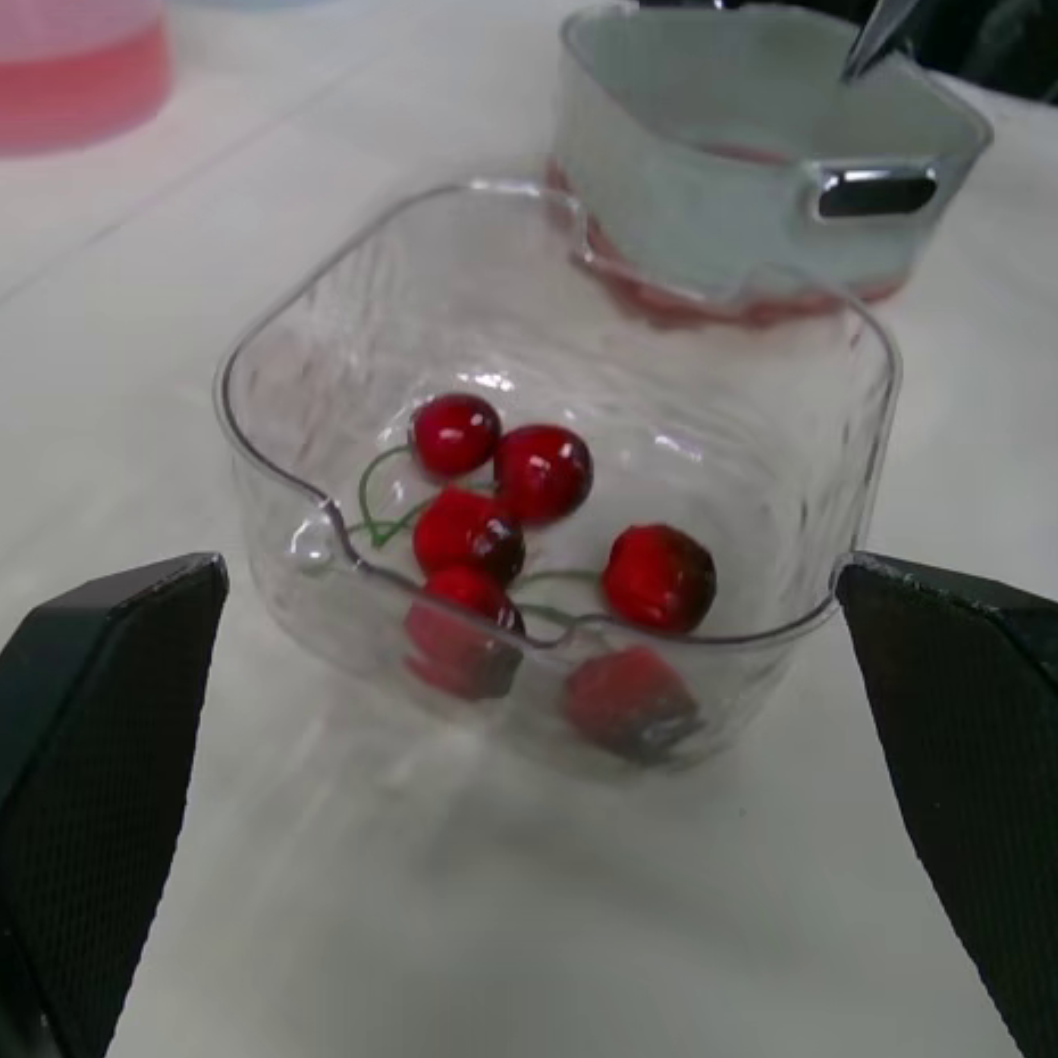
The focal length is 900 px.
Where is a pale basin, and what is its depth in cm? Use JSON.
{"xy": [697, 185], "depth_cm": 31.8}
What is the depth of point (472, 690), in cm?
23.0
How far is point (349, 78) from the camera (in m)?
0.507
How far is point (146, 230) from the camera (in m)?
0.386
